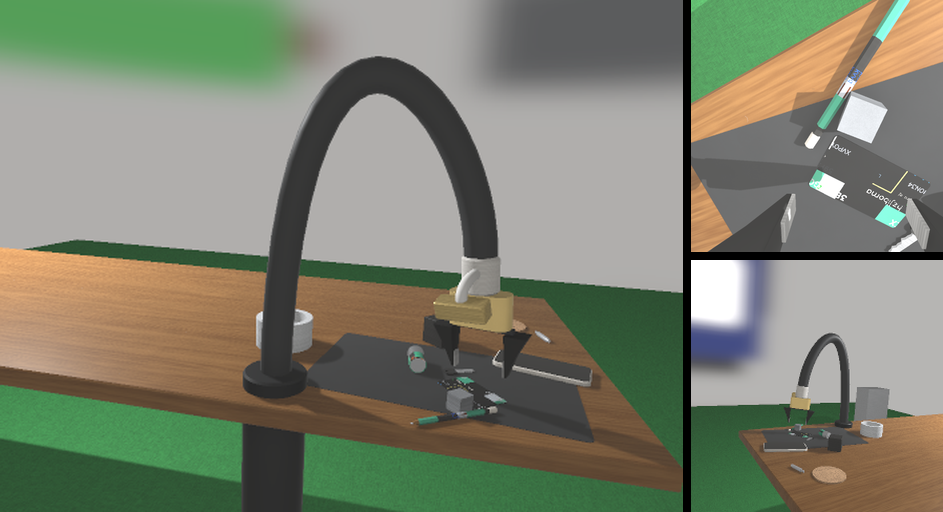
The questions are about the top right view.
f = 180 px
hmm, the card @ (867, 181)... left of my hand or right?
My answer: right.
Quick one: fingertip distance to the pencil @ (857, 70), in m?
The gap is 0.085 m.
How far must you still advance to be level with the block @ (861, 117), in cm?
Still 1.5 cm.
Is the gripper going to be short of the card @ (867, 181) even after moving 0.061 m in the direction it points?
no
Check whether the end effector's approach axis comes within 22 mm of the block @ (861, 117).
no
